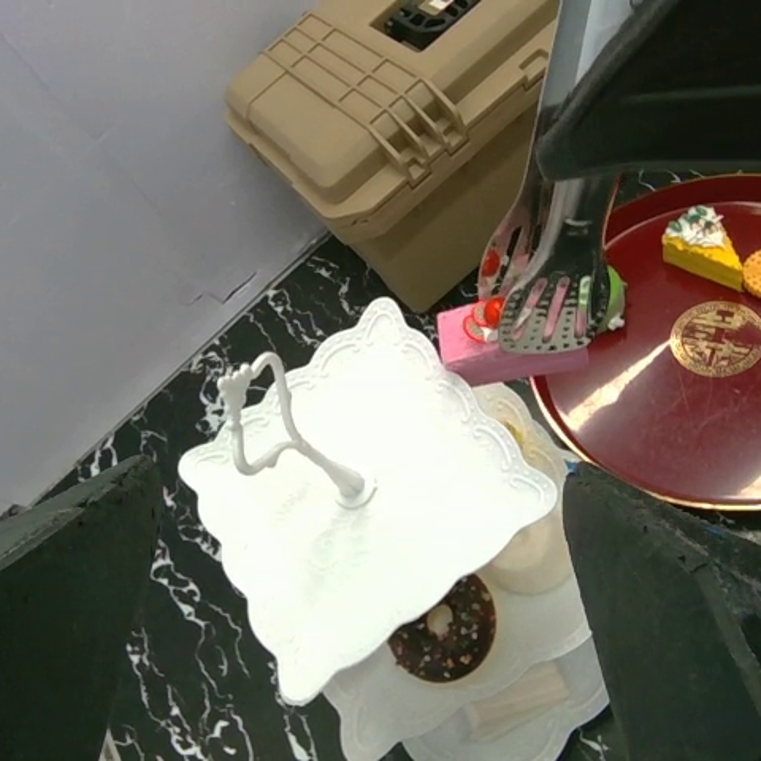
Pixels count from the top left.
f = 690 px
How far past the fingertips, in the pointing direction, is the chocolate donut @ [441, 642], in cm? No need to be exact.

5

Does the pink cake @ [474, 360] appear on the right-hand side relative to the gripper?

Yes

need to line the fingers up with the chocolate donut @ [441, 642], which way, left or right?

right

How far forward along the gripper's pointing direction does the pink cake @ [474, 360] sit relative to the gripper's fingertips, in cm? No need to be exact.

13

